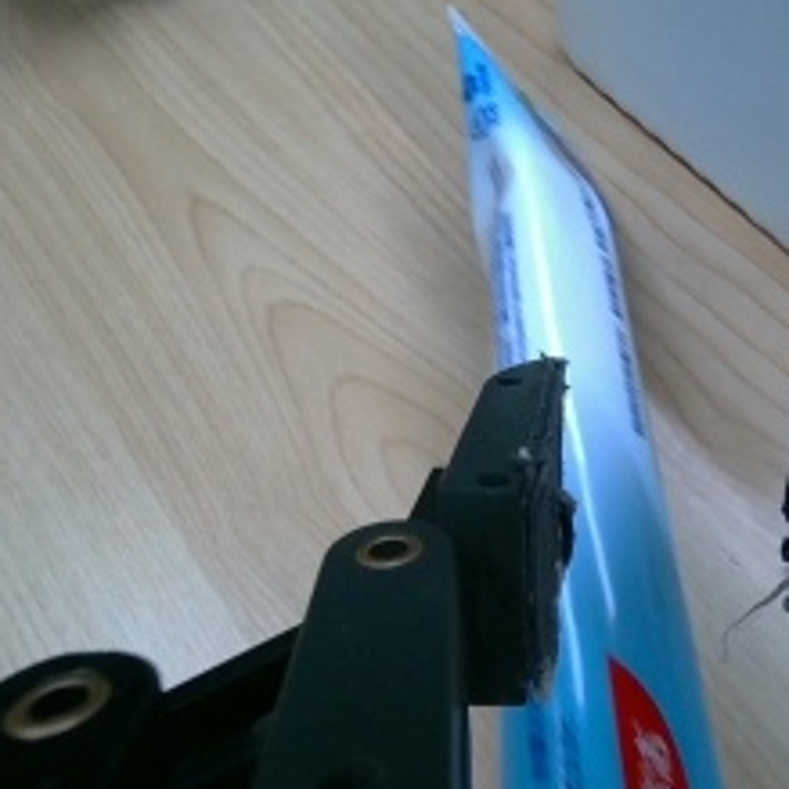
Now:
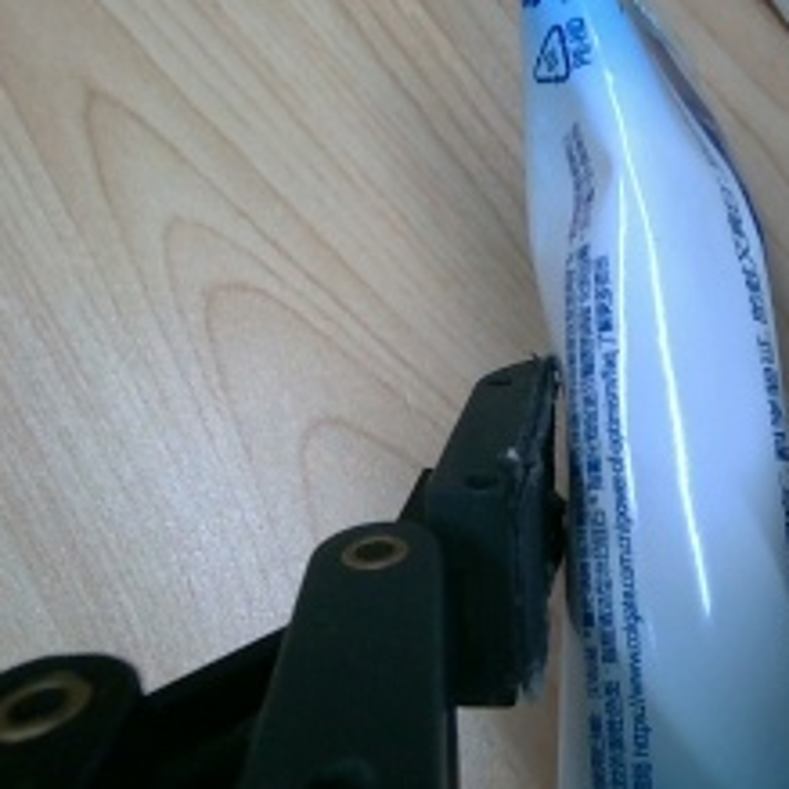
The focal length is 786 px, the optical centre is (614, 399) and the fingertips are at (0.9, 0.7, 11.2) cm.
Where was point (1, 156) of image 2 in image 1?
[137, 239]
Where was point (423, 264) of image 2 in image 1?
[413, 283]
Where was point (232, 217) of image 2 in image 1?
[286, 264]
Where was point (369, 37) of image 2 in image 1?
[376, 158]
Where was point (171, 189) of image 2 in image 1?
[246, 250]
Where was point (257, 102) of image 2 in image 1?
[302, 198]
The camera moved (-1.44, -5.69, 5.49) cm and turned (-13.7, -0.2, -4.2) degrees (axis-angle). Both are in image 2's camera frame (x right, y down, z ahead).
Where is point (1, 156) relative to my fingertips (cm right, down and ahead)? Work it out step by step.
Same point in image 1: (137, 239)
Lens distortion: small
Without the rotation = (137, 239) rotated by (13.7, 0.2, 4.2) degrees = (120, -9)
Disparity in y = -9 − 156 = -165 px
Pixels from centre = -9 − 399 = -408 px
Depth = (focal length × move down − pixels from centre × move ahead) / disparity = (786 × (-5.69) − (-408) × 5.49) / (-165) = (-4472.34 − (-2239.92)) / (-165) = -2232.42 / (-165) = 13.5 cm
Right of the camera = (x − centre x) × depth / focal length = (1 − 614) × 13.5 / 786 = -10.5 cm
Down from the camera = (y − centre y) × depth / focal length = (156 − 399) × 13.5 / 786 = -4.2 cm
From the fingertips = (right, down, depth) − fingertips = (-10.5, -4.2, 13.5) − (0.9, 0.7, 11.2) = (-11.4, -4.9, 2.3) cm
Would closing now pinch that exact spot? no
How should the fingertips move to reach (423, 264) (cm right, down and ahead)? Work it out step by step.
Same point in image 1: (413, 283)
Lens distortion: small
Without the rotation = (413, 283) rotated by (13.7, 0.2, 4.2) degrees = (419, 64)
Disparity in y = 64 − 264 = -200 px
Pixels from centre = 64 − 399 = -335 px
Depth = (focal length × move down − pixels from centre × move ahead) / disparity = (786 × (-5.69) − (-335) × 5.49) / (-200) = (-4472.34 − (-1839.15)) / (-200) = -2633.19 / (-200) = 13.2 cm
Right of the camera = (x − centre x) × depth / focal length = (423 − 614) × 13.2 / 786 = -3.2 cm
Down from the camera = (y − centre y) × depth / focal length = (264 − 399) × 13.2 / 786 = -2.3 cm
From the fingertips = (right, down, depth) − fingertips = (-3.2, -2.3, 13.2) − (0.9, 0.7, 11.2) = (-4.1, -3.0, 2.0) cm
Would closing now pinch that exact spot? no
